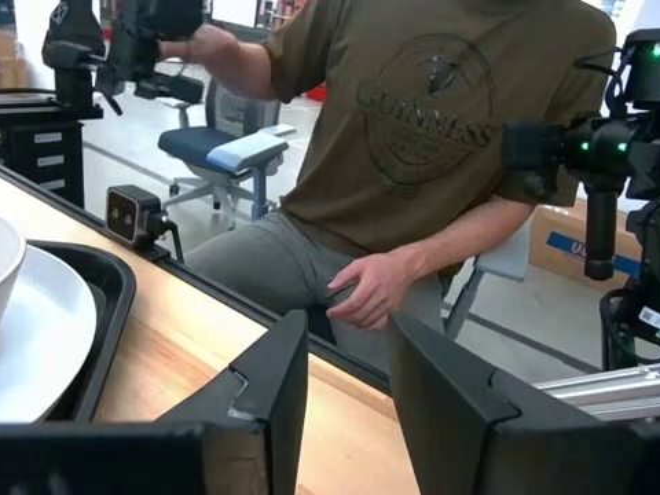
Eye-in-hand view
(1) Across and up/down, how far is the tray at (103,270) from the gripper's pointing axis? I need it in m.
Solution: left 0.177m, then down 0.082m
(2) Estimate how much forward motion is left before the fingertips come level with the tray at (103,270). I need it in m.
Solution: 0.237m
